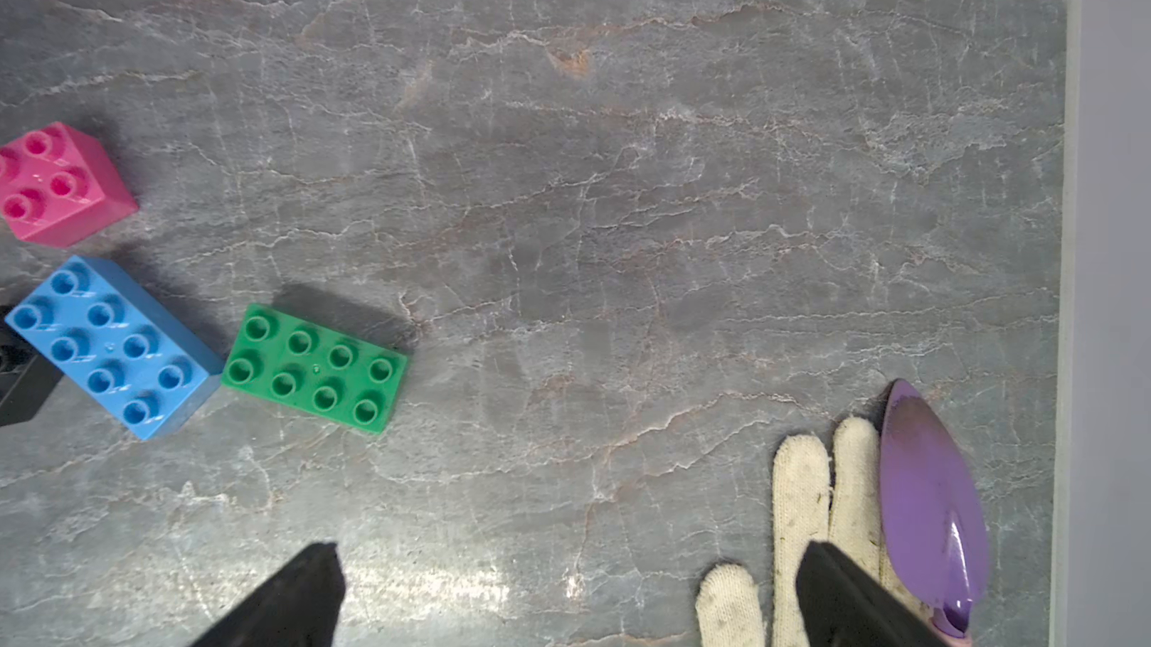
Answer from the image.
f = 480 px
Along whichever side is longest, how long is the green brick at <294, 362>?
65 millimetres
